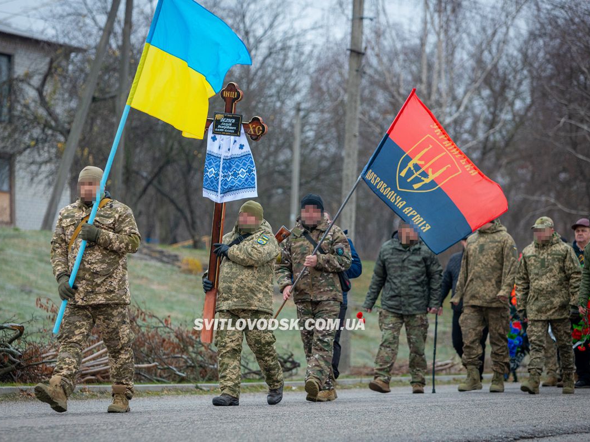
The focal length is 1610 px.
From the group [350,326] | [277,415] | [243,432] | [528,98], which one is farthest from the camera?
[528,98]

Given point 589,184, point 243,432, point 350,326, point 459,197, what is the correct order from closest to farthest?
point 243,432 → point 459,197 → point 350,326 → point 589,184

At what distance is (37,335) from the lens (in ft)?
71.2

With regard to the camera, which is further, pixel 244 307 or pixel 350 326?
pixel 350 326

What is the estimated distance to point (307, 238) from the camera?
58.5ft

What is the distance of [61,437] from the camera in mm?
10589

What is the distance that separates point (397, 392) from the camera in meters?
21.3

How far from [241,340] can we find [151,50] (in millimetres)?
2953

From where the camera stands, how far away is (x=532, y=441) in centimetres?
1225

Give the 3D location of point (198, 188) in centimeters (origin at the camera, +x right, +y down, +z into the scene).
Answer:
(-445, -149, 7415)

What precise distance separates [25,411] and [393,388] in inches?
389

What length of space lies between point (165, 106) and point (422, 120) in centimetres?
364

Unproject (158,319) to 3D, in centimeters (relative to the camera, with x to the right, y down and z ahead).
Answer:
(-189, 136, 2227)

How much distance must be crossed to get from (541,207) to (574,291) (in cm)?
4333

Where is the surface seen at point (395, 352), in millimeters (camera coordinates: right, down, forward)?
(1228, 1619, 19793)

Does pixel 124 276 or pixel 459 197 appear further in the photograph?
pixel 459 197

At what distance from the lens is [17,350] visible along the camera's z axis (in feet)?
58.0

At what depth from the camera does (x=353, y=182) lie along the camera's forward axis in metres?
27.2

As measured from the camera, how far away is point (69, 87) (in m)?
53.5

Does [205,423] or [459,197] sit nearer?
[205,423]

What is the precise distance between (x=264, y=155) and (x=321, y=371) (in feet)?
178

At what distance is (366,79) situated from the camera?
6722 centimetres

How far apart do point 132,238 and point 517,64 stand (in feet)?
177
